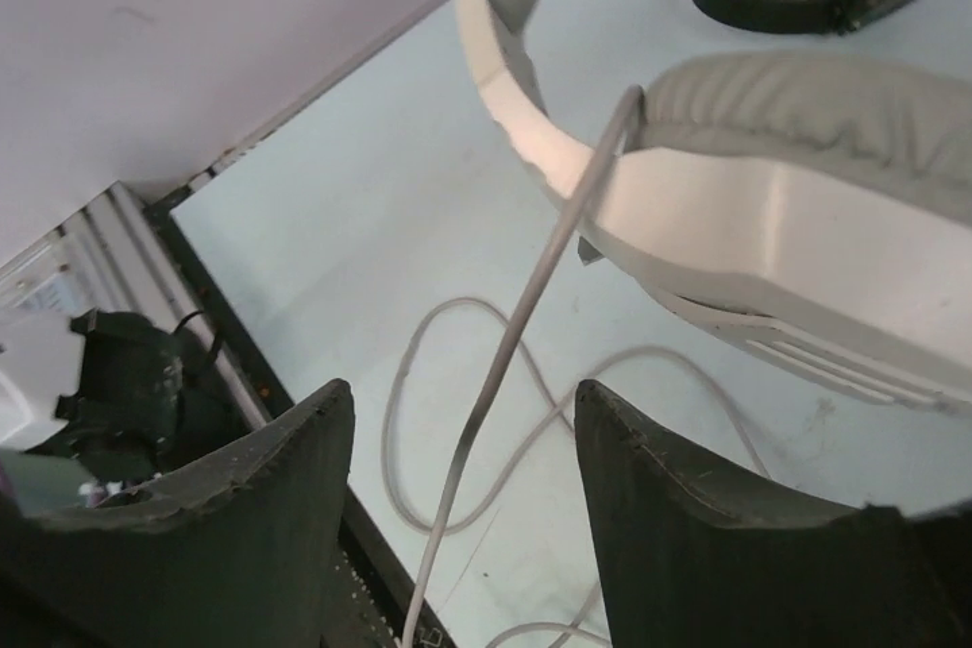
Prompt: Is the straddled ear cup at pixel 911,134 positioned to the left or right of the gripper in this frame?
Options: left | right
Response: right

